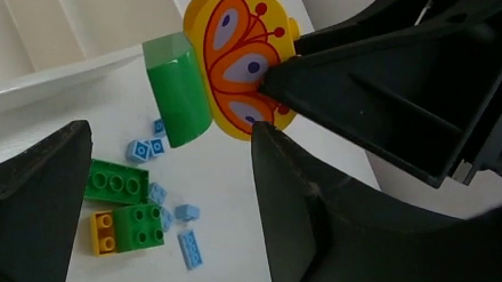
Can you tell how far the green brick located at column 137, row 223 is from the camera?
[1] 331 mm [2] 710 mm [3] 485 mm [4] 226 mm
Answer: 1
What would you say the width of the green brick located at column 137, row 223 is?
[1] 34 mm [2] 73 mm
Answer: 1
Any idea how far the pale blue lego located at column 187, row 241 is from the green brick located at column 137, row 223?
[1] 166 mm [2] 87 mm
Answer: 2
